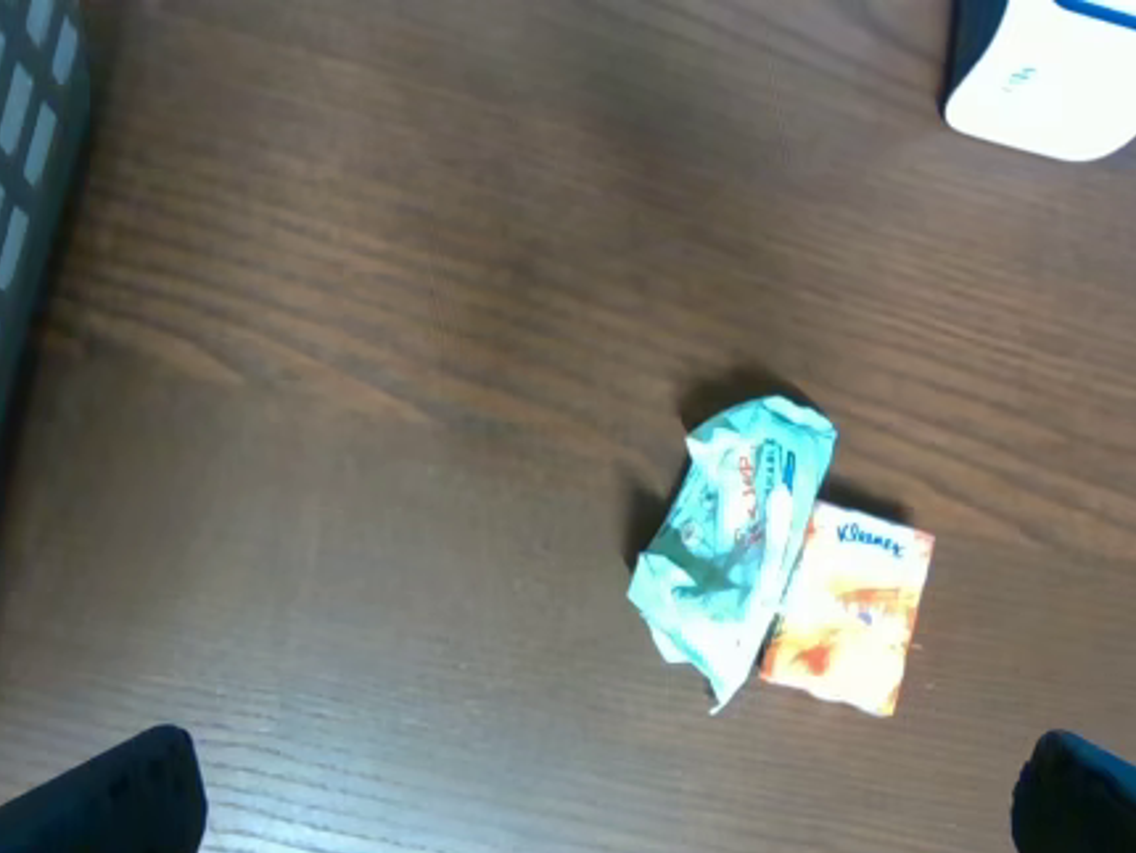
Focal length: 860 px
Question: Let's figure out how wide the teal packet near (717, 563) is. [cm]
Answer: 4.9

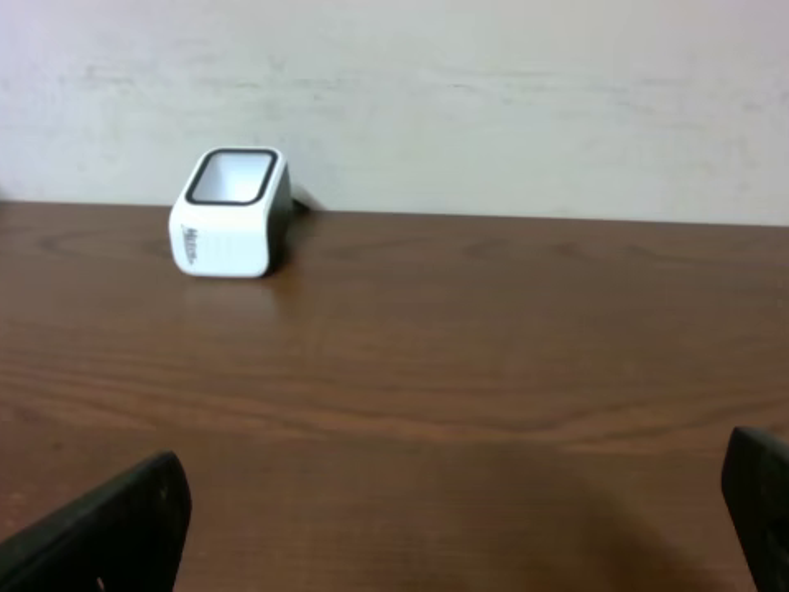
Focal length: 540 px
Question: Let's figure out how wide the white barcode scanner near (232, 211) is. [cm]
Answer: 10.6

